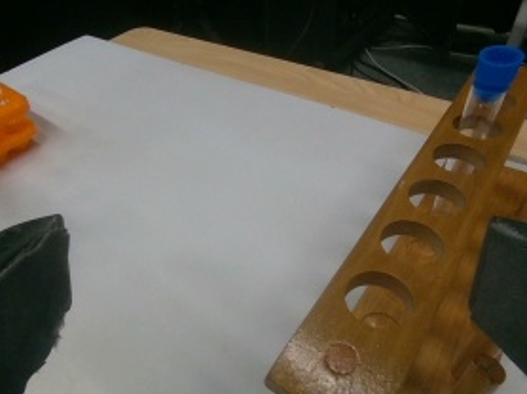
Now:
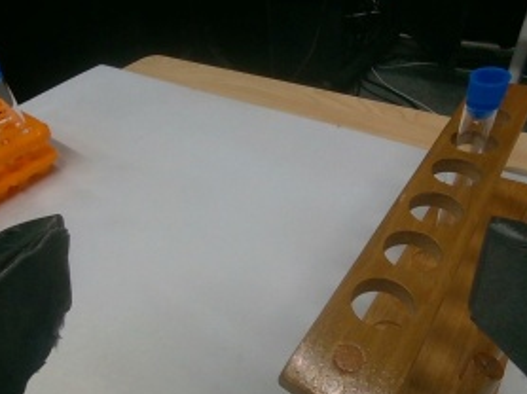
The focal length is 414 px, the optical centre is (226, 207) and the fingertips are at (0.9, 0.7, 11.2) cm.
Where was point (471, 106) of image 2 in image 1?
[478, 88]
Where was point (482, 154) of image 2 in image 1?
[486, 140]
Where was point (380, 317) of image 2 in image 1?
[371, 308]
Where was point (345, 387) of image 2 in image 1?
[338, 391]
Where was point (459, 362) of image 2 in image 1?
[452, 357]
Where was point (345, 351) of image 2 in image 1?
[338, 351]
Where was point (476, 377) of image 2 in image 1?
[476, 380]
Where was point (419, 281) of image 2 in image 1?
[419, 276]
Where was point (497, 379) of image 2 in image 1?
[499, 383]
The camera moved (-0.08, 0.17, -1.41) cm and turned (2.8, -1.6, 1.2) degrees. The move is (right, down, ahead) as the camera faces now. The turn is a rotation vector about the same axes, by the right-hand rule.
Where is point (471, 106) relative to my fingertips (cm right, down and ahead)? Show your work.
Match in image 1: (478, 88)
Lens distortion: small
Without the rotation = (478, 88) rotated by (-2.8, 1.6, -1.2) degrees = (488, 102)
Disparity in x = 488 - 471 = 17 px
Pixels from centre = 488 - 226 = 262 px
Depth = (focal length * move right - pixels from centre * move ahead) / disparity = (414 * (-0.08) - 262 * (-1.41)) / 17 = (-33.12 - (-369.42)) / 17 = 336.3 / 17 = 19.8 cm
Right of the camera = (x - centre x) * depth / focal length = (471 - 226) * 19.8 / 414 = 11.7 cm
Down from the camera = (y - centre y) * depth / focal length = (106 - 207) * 19.8 / 414 = -4.8 cm
Offset = (right, down, depth) - fingertips = (11.7, -4.8, 19.8) - (0.9, 0.7, 11.2) = (10.8, -5.5, 8.6) cm
If I closed now, would that point be between the fingertips? no
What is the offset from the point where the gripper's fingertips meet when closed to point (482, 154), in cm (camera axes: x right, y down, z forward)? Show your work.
Match in image 1: (486, 140)
Lens distortion: small
Without the rotation = (486, 140) rotated by (-2.8, 1.6, -1.2) degrees = (499, 154)
Disparity in x = 499 - 482 = 17 px
Pixels from centre = 499 - 226 = 273 px
Depth = (focal length * move right - pixels from centre * move ahead) / disparity = (414 * (-0.08) - 273 * (-1.41)) / 17 = (-33.12 - (-384.93)) / 17 = 351.81 / 17 = 20.7 cm
Right of the camera = (x - centre x) * depth / focal length = (482 - 226) * 20.7 / 414 = 12.8 cm
Down from the camera = (y - centre y) * depth / focal length = (154 - 207) * 20.7 / 414 = -2.6 cm
Offset = (right, down, depth) - fingertips = (12.8, -2.6, 20.7) - (0.9, 0.7, 11.2) = (11.9, -3.3, 9.5) cm
If I closed now, would that point be between the fingertips? no
